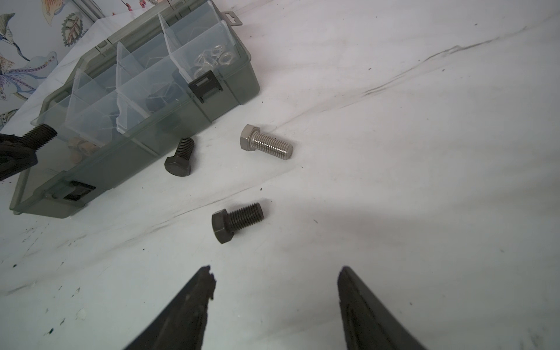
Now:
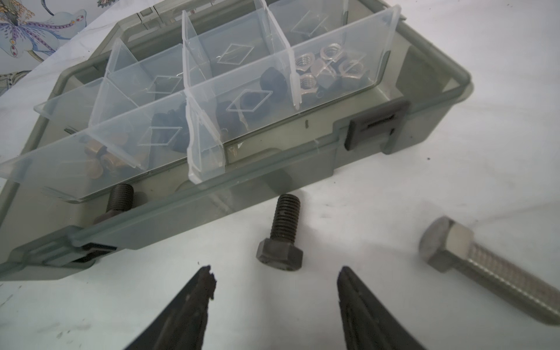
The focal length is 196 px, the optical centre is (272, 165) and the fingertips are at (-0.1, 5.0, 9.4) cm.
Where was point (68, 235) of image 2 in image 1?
[62, 175]
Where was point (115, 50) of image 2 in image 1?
[77, 76]
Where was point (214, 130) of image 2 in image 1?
[143, 112]
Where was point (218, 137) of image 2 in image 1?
[149, 117]
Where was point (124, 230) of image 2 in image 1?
[92, 168]
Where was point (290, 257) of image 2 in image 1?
[177, 161]
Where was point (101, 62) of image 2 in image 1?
[70, 87]
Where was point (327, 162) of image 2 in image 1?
[198, 113]
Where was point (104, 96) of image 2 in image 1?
[73, 106]
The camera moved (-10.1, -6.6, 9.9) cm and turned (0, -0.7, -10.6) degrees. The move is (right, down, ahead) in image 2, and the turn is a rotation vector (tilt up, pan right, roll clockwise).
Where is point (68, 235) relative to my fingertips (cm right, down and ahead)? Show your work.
In image 1: (62, 175)
Lens distortion: small
Corrected for the turn = (62, 175) rotated by (0, 0.7, 10.6) degrees = (69, 137)
Parallax in y = 137 − 235 = -98 px
Pixels from centre = 137 − 165 = -28 px
Depth = (focal length × move down − pixels from centre × move ahead) / parallax = (196 × (-6.6) − (-28) × 9.9) / (-98) = (-1293.6 − (-277.2)) / (-98) = -1016.4 / (-98) = 10.4 cm
Right of the camera ≈ -10.8 cm
Down from the camera ≈ 3.5 cm
From the fingertips = (right, down, depth) − fingertips = (-10.8, 3.5, 10.4) − (-0.1, 5.0, 9.4) = (-10.7, -1.5, 1.0) cm
Would closing now pinch that exact spot? no
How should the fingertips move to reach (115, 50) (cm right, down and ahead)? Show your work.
In image 1: (77, 76)
Lens distortion: small, but non-square pixels can throw off triangulation
Estimated depth ≈ 18.9 cm
Right of the camera ≈ -15.1 cm
Down from the camera ≈ -10.3 cm
From the fingertips = (right, down, depth) − fingertips = (-15.1, -10.3, 18.9) − (-0.1, 5.0, 9.4) = (-15.0, -15.3, 9.5) cm
Would closing now pinch that exact spot? no
